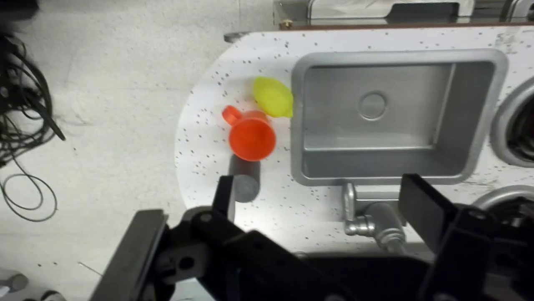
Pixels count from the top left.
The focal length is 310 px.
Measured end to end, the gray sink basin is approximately 24.7 cm.
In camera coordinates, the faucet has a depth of 40.3 cm.
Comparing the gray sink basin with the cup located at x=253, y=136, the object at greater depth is the gray sink basin.
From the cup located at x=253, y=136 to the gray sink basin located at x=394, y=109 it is 22.6 cm.
